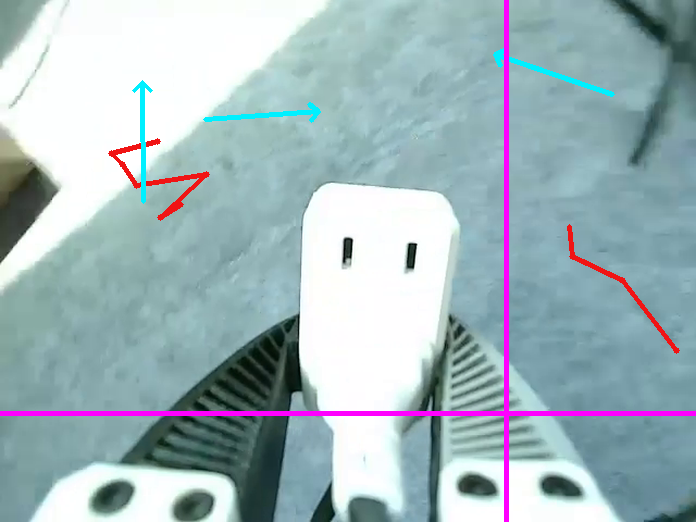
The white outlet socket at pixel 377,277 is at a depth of eleven centimetres.
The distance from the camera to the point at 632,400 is twenty-two centimetres.
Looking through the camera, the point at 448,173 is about twenty-two centimetres away.
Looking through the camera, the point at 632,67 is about nineteen centimetres away.
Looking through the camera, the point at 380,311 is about eleven centimetres away.
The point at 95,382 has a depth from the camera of thirty centimetres.
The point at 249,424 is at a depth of nine centimetres.
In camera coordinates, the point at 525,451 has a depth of eight centimetres.
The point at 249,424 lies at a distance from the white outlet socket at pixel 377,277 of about four centimetres.
